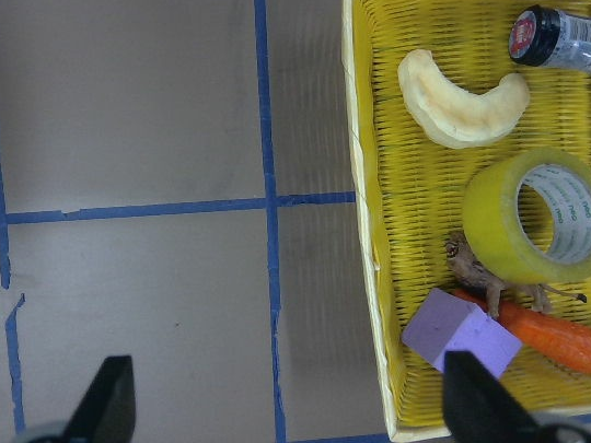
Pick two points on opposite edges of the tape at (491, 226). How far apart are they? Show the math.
Real size ≈ 11.0 cm
Edge pixels: (529, 150), (529, 286)
Size in the image = 286 - 150 = 136 px
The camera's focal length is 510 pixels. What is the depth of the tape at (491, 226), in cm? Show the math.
Depth = focal length × real size / size in the image = 510 × 11.0 / 136 = 41.2 cm
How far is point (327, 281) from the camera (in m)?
0.471
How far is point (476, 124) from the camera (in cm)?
41.8
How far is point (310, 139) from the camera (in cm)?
45.9
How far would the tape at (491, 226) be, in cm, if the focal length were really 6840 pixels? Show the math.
Depth = focal length × real size / size in the image = 6840 × 11.0 / 136 = 553.2 cm
